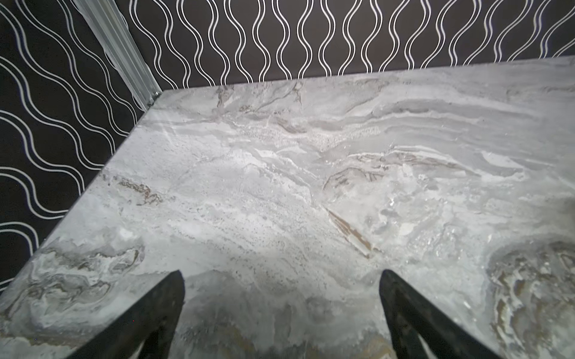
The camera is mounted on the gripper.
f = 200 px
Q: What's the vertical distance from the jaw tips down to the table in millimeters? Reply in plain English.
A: The drop is 61 mm.
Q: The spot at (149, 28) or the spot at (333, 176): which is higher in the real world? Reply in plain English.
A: It's the spot at (149, 28).
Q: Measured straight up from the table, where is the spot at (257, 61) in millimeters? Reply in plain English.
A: Its height is 20 mm.
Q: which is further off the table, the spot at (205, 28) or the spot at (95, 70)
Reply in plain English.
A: The spot at (205, 28) is higher.
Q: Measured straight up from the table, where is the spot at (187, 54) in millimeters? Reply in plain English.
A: Its height is 41 mm.
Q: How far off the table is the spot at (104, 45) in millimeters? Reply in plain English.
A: It's 76 mm up.
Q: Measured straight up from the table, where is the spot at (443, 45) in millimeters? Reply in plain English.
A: Its height is 18 mm.
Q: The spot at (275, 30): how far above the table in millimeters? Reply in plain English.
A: It's 65 mm up.
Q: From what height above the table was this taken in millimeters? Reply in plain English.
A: It's 164 mm up.
